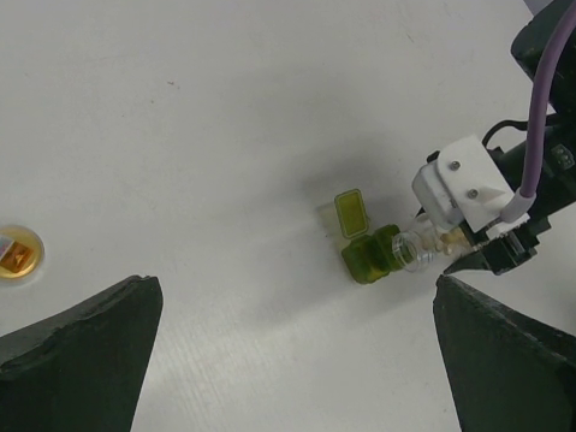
Input: Check which of pixel (451, 96) and pixel (1, 199) is farther from the camera.
Options: pixel (1, 199) | pixel (451, 96)
Output: pixel (451, 96)
Input: Estimate the distance between the camera and pixel (21, 39).
Options: 252 millimeters | 382 millimeters
Output: 382 millimeters
Input: How much farther away does pixel (70, 124) sit than pixel (469, 349)?
Options: 258 millimeters | 411 millimeters
Output: 258 millimeters
Input: From the camera's point of view, which is nearer: pixel (303, 54) or pixel (134, 284)?
Options: pixel (134, 284) | pixel (303, 54)
Output: pixel (134, 284)
